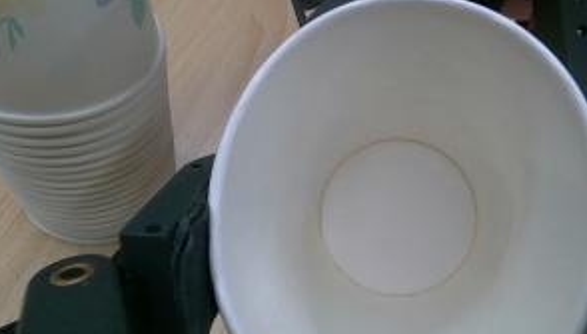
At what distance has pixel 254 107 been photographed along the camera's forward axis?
8.4 centimetres

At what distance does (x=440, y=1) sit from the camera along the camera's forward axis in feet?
0.251

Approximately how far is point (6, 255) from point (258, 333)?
0.179m

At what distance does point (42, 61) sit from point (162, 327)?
0.091m

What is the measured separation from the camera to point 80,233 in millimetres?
208

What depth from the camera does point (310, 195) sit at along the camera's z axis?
0.120 metres

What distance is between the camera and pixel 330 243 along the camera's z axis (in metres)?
0.131

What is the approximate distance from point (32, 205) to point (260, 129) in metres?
0.149

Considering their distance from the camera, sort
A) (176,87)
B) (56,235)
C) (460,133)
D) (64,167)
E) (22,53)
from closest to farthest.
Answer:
(460,133)
(22,53)
(64,167)
(56,235)
(176,87)

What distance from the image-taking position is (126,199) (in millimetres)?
198

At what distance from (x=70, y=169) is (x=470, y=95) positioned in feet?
0.463

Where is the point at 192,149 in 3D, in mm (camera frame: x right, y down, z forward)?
(-57, -10, 257)

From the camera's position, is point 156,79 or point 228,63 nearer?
point 156,79

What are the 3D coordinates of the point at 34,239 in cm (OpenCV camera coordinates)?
(-12.0, 3.4, 21.6)

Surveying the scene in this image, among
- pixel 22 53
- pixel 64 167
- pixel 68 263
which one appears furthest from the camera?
pixel 64 167

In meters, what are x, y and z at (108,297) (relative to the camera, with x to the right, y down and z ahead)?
(-0.026, 0.018, 0.064)

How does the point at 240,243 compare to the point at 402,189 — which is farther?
the point at 402,189

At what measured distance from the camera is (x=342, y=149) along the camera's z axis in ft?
0.391

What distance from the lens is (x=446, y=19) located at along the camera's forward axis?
0.080 m

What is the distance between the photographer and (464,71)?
3.43 inches
